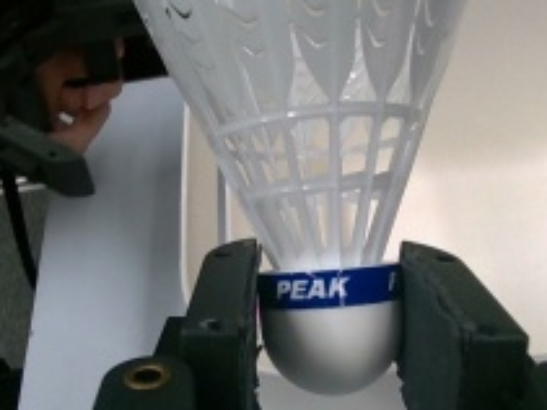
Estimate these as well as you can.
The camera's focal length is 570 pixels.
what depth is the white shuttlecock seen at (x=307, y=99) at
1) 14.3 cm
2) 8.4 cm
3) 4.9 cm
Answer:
2
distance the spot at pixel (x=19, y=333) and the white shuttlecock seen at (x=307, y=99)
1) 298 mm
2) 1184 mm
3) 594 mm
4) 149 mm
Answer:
2
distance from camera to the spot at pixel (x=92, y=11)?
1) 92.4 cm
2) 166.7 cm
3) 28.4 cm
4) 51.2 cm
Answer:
3
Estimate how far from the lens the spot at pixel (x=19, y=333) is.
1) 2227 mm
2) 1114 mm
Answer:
2
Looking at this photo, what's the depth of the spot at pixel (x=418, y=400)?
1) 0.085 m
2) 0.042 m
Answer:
1
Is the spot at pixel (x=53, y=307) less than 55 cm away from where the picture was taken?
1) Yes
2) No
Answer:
1
